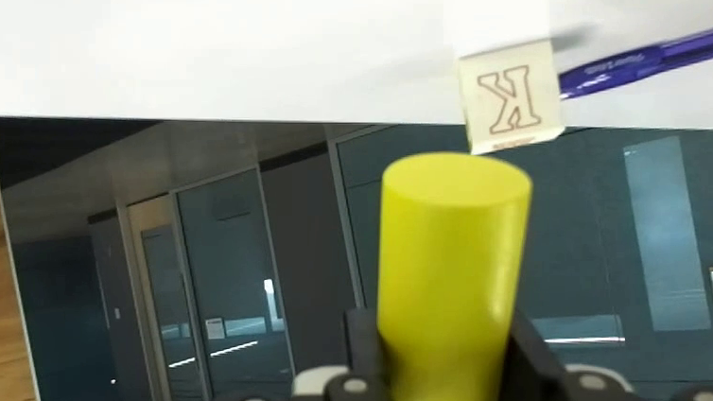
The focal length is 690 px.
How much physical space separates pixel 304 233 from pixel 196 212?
0.84m

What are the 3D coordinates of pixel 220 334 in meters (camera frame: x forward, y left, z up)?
(4.616, 0.926, -0.912)

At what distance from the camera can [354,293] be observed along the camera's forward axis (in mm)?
4086

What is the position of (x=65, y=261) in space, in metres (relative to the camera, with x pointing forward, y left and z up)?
(4.761, 2.053, -0.429)

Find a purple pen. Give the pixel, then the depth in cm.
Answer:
(648,65), 27.6 cm

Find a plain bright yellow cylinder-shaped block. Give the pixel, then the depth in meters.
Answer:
(454,273), 0.134 meters

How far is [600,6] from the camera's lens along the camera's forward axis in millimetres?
205

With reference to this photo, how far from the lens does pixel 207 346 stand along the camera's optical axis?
15.365 feet

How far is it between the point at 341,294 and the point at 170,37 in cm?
401.1

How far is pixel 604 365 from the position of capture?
3529mm

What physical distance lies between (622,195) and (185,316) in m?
2.90

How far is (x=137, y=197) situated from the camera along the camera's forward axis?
4.59 m

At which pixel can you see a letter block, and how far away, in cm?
(512, 96), 23.4 cm

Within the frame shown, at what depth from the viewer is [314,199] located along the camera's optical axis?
13.481 feet

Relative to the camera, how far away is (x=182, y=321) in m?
4.72

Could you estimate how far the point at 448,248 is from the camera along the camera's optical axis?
133 millimetres

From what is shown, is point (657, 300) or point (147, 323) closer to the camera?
point (657, 300)

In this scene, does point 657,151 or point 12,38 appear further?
point 657,151

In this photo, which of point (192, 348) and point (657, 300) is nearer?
point (657, 300)

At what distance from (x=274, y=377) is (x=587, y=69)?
4.39 metres
